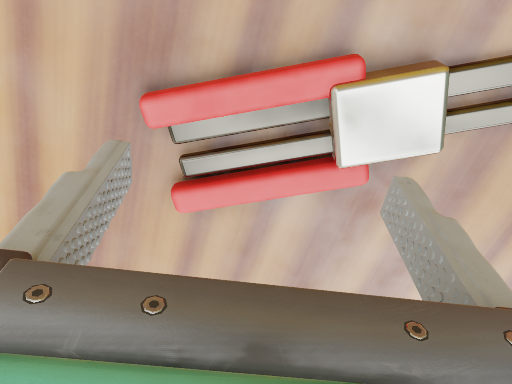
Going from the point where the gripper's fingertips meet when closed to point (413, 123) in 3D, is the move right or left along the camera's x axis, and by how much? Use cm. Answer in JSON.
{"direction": "right", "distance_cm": 8.0}

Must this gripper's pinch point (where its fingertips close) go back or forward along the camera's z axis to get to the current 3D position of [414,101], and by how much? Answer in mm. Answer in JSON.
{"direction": "forward", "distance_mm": 30}

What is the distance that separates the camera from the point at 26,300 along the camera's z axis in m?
0.067

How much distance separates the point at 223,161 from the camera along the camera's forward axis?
0.731 ft

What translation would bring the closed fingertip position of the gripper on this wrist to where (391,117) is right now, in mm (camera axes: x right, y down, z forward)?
(68, -33, 34)

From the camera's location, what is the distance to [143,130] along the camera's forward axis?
221 mm

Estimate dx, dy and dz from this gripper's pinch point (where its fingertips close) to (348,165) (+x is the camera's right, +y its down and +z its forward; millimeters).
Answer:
(49, -9, 49)

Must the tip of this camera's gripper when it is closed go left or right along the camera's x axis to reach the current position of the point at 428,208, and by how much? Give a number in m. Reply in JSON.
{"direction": "right", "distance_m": 0.062}

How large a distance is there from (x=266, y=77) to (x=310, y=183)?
0.067m

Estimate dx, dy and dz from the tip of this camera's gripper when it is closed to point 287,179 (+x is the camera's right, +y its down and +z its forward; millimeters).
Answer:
(16, -2, 58)

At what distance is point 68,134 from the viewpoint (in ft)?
0.727

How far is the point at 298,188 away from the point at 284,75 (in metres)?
0.067

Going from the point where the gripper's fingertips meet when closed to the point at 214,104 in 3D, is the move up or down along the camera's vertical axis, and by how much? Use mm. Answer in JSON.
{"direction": "up", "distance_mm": 40}

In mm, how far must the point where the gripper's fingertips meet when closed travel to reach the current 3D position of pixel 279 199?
83

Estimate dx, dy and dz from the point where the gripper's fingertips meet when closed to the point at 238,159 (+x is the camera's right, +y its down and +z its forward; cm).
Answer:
(-1.3, -1.3, 5.7)

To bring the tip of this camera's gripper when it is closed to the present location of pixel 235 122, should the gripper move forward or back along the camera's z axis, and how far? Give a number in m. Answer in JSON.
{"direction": "forward", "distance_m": 0.046}

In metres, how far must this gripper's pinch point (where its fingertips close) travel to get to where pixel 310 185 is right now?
0.067

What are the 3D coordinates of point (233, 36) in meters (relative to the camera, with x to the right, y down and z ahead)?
(-0.012, -0.079, 0.195)

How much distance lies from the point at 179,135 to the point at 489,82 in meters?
0.168

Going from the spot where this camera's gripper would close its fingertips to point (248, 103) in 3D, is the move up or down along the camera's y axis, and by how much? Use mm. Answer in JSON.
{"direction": "up", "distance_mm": 41}
